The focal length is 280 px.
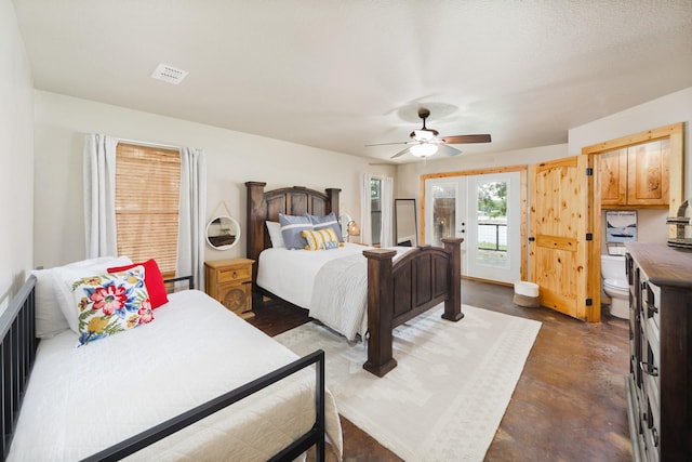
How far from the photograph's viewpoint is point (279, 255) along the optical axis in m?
3.56

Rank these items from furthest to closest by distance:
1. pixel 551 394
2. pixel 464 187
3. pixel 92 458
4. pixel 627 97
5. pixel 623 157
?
pixel 464 187 > pixel 623 157 > pixel 627 97 > pixel 551 394 > pixel 92 458

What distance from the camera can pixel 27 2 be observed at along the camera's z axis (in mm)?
1497

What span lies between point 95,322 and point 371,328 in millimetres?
1811

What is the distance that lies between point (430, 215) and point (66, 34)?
5.74 metres

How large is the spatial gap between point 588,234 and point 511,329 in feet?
4.90

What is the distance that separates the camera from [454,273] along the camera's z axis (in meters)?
3.33

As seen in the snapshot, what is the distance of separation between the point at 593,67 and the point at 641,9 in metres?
0.65

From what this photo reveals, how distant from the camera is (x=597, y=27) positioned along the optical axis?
1673 mm

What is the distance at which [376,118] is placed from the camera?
129 inches

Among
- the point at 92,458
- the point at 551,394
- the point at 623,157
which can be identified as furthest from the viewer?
the point at 623,157

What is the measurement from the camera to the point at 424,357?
100 inches

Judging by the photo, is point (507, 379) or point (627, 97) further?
point (627, 97)

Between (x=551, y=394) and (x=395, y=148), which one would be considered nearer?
(x=551, y=394)

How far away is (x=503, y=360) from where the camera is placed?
2486 mm

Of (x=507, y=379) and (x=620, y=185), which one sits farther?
(x=620, y=185)

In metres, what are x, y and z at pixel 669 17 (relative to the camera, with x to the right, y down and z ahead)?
(1.84, -1.21, 1.59)

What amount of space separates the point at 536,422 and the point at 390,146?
12.9 ft

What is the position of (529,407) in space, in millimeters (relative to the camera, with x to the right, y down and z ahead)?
(1259, 1211, 1928)

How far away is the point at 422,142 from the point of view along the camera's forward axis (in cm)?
312

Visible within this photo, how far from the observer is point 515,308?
3809mm

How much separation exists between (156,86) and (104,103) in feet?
2.98

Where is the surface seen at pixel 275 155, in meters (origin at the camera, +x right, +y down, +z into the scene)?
(-1.08, -1.16, 4.29)
